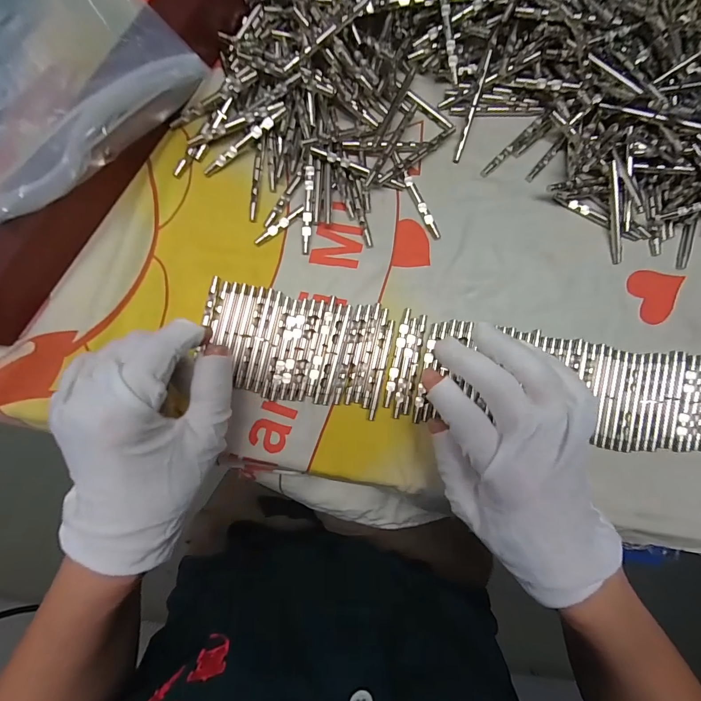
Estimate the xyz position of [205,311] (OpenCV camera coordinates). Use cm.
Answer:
(-9.6, -2.6, 23.5)

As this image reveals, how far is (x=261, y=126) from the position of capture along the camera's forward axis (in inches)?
9.23

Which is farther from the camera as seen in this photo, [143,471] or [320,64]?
[320,64]

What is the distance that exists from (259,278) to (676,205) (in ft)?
0.952

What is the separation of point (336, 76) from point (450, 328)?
0.187m

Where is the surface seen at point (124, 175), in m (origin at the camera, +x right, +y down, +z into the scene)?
(-0.155, -0.120, 0.243)

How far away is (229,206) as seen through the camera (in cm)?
24.5

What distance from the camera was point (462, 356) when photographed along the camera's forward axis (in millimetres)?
202

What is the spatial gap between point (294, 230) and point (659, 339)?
269 mm

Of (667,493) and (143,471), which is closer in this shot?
(143,471)

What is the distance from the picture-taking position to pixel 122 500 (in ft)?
0.554

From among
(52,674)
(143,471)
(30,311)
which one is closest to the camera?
(143,471)

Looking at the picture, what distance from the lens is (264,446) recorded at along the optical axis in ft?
0.769

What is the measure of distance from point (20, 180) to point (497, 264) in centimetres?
29.1

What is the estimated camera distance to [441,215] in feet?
0.812

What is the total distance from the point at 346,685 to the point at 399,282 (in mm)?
218

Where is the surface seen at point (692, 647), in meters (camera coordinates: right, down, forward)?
(1.210, 1.049, 1.252)

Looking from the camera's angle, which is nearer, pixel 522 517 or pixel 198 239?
pixel 522 517

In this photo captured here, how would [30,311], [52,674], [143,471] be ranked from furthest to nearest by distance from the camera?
[30,311] → [52,674] → [143,471]

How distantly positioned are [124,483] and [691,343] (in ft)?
1.201

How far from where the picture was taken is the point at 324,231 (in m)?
0.245

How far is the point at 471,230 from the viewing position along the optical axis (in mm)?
248

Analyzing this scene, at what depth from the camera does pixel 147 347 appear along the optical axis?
16.8 centimetres
